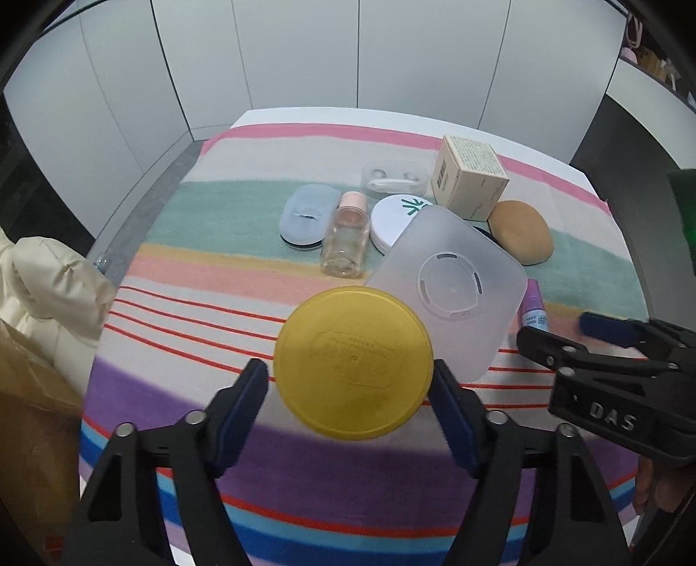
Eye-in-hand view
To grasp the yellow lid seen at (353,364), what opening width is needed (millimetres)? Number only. 56
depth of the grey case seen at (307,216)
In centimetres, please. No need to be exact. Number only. 18
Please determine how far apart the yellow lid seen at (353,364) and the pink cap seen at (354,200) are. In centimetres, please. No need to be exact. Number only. 13
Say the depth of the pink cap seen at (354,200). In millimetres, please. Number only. 178
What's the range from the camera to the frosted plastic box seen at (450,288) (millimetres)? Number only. 131
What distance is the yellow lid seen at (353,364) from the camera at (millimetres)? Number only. 88
